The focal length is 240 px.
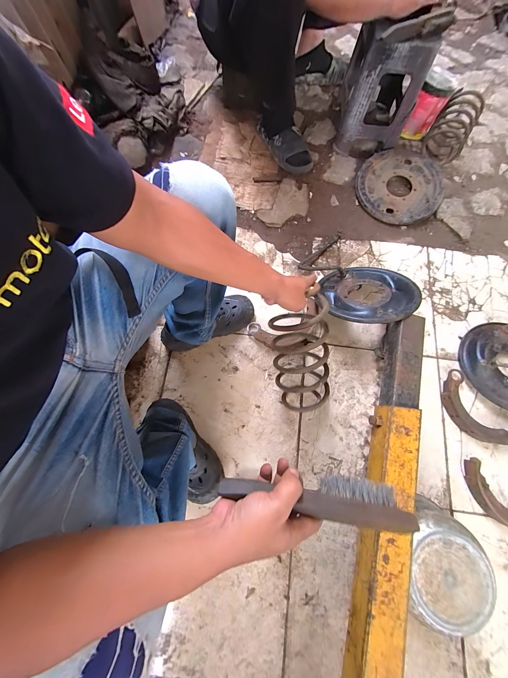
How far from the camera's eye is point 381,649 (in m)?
0.416

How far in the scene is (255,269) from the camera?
0.375 metres

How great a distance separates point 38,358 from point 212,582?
2.252ft

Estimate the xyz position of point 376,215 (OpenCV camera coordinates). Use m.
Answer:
(0.442, -0.447, 0.873)

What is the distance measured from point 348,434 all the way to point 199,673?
2.035 feet

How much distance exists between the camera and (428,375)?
715 mm

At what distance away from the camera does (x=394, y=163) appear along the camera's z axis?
898 millimetres

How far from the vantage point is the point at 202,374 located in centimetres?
71.2

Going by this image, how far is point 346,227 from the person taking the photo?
0.863 meters

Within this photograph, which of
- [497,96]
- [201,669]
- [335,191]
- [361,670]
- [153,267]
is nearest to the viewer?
[153,267]

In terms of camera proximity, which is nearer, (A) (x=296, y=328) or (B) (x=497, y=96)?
(A) (x=296, y=328)

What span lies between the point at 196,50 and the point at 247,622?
80.02 inches

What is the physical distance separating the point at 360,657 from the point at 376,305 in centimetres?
69.4

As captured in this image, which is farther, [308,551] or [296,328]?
[308,551]

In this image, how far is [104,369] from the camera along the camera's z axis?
351mm

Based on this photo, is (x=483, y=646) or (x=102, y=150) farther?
(x=483, y=646)

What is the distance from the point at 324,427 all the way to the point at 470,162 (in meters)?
1.158

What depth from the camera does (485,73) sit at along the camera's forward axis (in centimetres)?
110.2

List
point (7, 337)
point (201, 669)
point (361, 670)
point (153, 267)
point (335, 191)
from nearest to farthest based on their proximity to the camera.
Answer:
point (7, 337), point (153, 267), point (361, 670), point (201, 669), point (335, 191)

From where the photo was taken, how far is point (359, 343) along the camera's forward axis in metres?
0.747

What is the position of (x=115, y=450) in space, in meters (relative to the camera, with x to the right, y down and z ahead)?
(-0.182, 0.147, 0.317)

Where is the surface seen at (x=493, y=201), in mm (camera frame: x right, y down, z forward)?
(871, -500, 879)

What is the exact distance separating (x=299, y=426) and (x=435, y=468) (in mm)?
374
